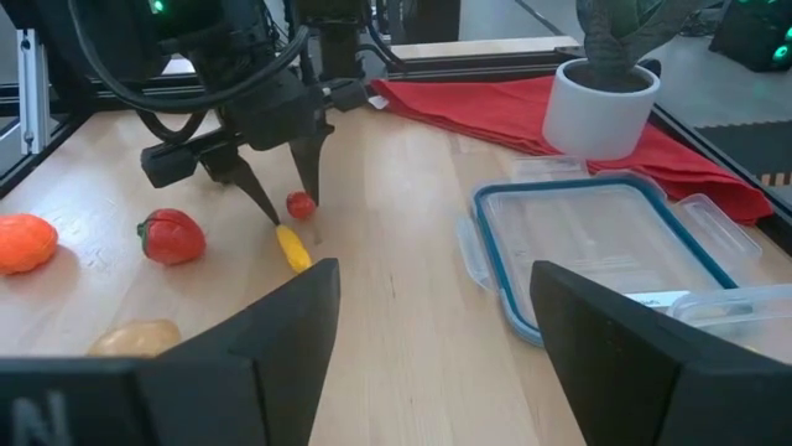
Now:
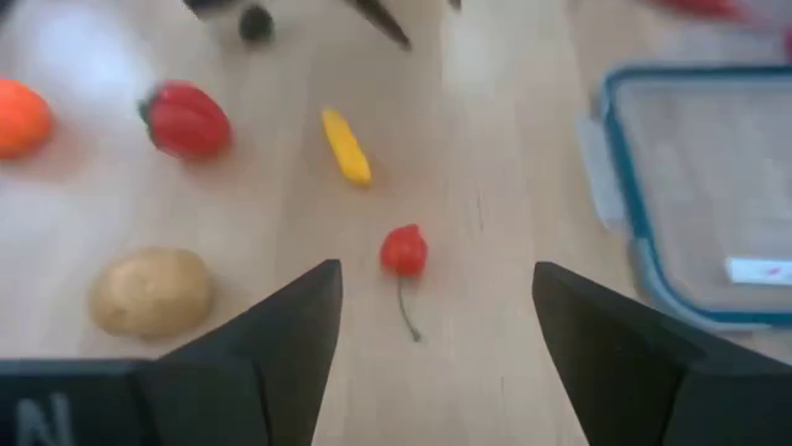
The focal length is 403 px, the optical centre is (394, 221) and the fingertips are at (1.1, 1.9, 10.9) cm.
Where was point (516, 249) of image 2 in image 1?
[419, 309]
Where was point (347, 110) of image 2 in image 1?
[294, 225]
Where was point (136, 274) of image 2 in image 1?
[125, 335]
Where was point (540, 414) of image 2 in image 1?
[440, 420]
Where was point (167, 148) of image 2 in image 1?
[157, 255]
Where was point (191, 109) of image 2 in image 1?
[179, 225]
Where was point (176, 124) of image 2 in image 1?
[167, 235]
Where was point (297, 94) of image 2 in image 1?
[258, 218]
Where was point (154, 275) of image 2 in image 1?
[140, 335]
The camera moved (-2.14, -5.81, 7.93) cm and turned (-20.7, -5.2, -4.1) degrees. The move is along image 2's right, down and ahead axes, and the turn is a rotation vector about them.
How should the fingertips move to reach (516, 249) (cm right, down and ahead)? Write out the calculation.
Same point in image 1: (419, 309)
Lens distortion: small
Corrected for the turn = (419, 309) rotated by (20.7, 5.2, 4.1) degrees = (455, 165)
Shift in y = 165 - 249 = -84 px
Pixels from centre = 165 - 221 = -56 px
Depth = (focal length × move down - pixels from centre × move ahead) / shift = (403 × (-5.81) - (-56) × 7.93) / (-84) = (-2341.43 - (-444.08)) / (-84) = -1897.35 / (-84) = 22.6 cm
Right of the camera = (x - centre x) × depth / focal length = (516 - 394) × 22.6 / 403 = 6.8 cm
Down from the camera = (y - centre y) × depth / focal length = (249 - 221) × 22.6 / 403 = 1.6 cm
Offset = (right, down, depth) - fingertips = (6.8, 1.6, 22.6) - (1.1, 1.9, 10.9) = (5.7, -0.3, 11.7) cm
Between the fingers? no
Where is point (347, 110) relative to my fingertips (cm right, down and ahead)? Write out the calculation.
Same point in image 1: (294, 225)
Lens distortion: small
Corrected for the turn = (294, 225) rotated by (20.7, 5.2, 4.1) degrees = (332, 68)
Shift in y = 68 - 110 = -42 px
Pixels from centre = 68 - 221 = -153 px
Depth = (focal length × move down - pixels from centre × move ahead) / shift = (403 × (-5.81) - (-153) × 7.93) / (-42) = (-2341.43 - (-1213.29)) / (-42) = -1128.14 / (-42) = 26.9 cm
Right of the camera = (x - centre x) × depth / focal length = (347 - 394) × 26.9 / 403 = -3.1 cm
Down from the camera = (y - centre y) × depth / focal length = (110 - 221) × 26.9 / 403 = -7.4 cm
Offset = (right, down, depth) - fingertips = (-3.1, -7.4, 26.9) - (1.1, 1.9, 10.9) = (-4.2, -9.3, 16.0) cm
Between the fingers? no
